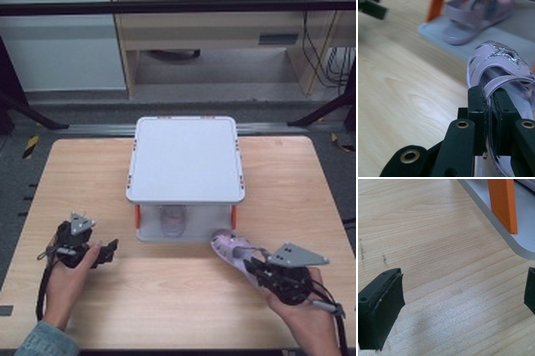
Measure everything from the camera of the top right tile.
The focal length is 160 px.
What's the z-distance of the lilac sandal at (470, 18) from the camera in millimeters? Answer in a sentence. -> The camera is 247 mm from the lilac sandal at (470, 18).
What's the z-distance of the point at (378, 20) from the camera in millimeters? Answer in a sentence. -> The camera is 397 mm from the point at (378, 20).
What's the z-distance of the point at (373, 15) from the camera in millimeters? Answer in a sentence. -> The camera is 303 mm from the point at (373, 15).
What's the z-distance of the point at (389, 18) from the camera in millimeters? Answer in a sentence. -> The camera is 397 mm from the point at (389, 18).
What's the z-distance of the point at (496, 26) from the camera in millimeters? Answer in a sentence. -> The camera is 300 mm from the point at (496, 26).
